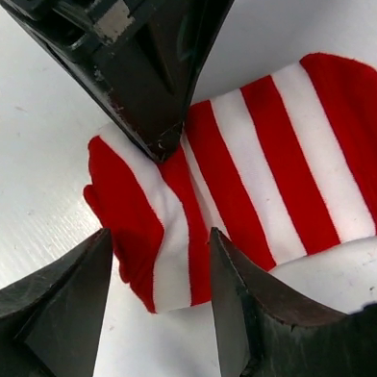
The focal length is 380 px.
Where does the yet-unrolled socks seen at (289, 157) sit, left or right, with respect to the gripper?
right
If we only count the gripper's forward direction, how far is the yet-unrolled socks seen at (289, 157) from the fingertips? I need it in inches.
1.6in
